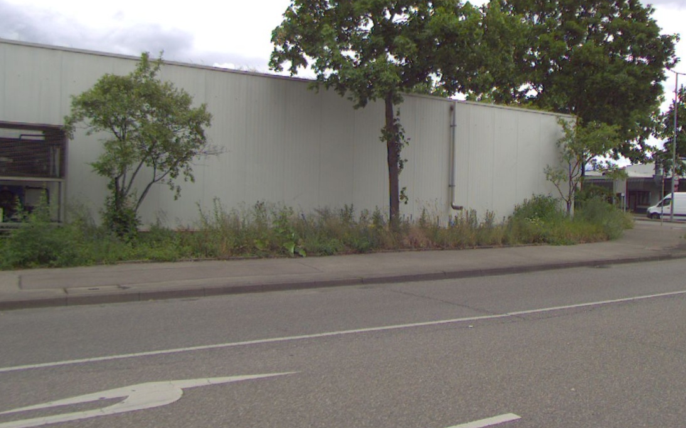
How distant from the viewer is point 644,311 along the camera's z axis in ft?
28.0

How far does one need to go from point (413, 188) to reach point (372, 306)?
1162 cm

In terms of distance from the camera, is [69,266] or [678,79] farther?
[678,79]

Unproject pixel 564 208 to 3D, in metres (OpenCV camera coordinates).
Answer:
(7.85, -0.18, 21.53)

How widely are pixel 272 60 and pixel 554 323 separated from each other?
450 inches

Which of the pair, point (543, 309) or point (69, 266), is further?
point (69, 266)

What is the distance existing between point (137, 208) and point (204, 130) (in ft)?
8.62

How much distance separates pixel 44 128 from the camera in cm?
1443

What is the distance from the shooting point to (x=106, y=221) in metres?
13.8

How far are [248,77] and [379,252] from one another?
20.7ft

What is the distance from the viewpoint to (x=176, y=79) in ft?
53.0

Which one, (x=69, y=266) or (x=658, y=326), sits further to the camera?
(x=69, y=266)

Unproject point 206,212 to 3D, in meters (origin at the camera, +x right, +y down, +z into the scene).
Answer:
(-3.63, -0.04, 16.68)

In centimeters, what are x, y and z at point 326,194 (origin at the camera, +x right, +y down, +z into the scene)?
(-49, -56, 1848)

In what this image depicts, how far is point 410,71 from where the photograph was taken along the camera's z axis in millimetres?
15798

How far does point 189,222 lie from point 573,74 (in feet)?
53.1

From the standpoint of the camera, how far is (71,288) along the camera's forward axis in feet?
30.5

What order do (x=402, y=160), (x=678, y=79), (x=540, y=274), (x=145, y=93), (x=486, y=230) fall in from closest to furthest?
(x=540, y=274), (x=145, y=93), (x=486, y=230), (x=402, y=160), (x=678, y=79)

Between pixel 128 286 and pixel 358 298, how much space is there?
352 cm

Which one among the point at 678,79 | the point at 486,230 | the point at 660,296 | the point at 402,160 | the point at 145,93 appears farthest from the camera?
the point at 678,79

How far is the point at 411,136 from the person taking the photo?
784 inches

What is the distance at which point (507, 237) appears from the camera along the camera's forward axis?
59.0 ft

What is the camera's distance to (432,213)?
20557 millimetres
